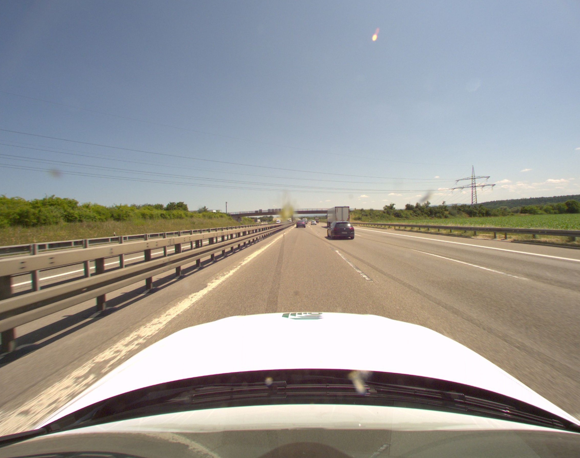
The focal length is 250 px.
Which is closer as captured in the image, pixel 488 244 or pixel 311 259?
pixel 311 259

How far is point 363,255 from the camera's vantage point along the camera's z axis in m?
10.2

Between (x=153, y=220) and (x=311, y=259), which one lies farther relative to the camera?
(x=153, y=220)

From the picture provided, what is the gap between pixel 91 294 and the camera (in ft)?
12.3

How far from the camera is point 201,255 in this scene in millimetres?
7748

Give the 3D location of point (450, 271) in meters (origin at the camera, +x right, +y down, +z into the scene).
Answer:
(4.55, 1.18, 6.89)

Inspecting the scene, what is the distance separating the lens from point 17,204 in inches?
1190

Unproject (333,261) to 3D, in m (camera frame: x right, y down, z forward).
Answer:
(1.60, 1.14, 8.97)

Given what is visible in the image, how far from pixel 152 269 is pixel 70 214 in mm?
39456

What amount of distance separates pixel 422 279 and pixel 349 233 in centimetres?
1153

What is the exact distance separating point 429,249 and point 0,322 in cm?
1315

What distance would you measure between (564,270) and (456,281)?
3.83m

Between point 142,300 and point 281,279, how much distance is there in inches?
121

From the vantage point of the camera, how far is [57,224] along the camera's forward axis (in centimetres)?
3214

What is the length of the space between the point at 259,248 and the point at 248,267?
5260mm

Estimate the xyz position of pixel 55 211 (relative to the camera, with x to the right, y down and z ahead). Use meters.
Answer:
(-30.39, -2.34, 33.18)

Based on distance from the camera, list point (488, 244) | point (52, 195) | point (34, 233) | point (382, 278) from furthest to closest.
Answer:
point (52, 195), point (34, 233), point (488, 244), point (382, 278)

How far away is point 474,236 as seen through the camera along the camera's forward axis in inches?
712

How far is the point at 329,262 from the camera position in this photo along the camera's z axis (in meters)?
8.80

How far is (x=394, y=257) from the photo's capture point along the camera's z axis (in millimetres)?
9566

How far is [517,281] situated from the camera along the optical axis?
5.57 meters

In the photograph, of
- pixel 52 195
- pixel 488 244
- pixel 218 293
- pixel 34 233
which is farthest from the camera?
pixel 52 195
